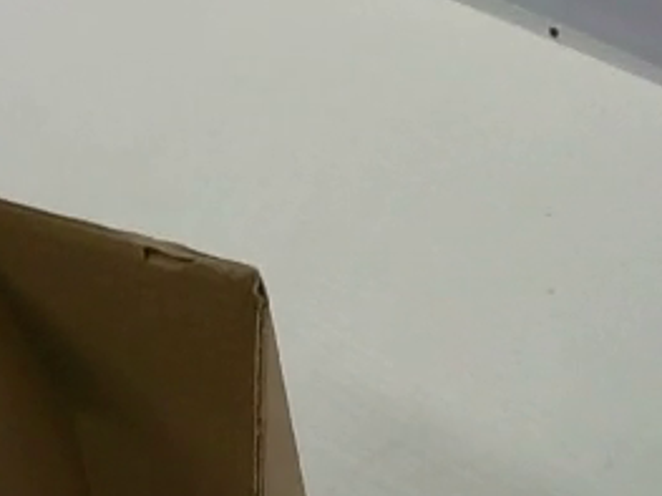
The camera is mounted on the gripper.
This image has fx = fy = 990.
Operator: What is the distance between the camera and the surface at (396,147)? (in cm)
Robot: 36.4 cm.
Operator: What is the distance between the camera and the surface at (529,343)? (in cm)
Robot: 32.1 cm.
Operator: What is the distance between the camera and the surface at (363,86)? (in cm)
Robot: 38.0 cm.
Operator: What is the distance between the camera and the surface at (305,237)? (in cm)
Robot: 34.4 cm.
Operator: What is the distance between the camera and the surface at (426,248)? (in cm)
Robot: 34.1 cm.
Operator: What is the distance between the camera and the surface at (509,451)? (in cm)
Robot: 30.1 cm.
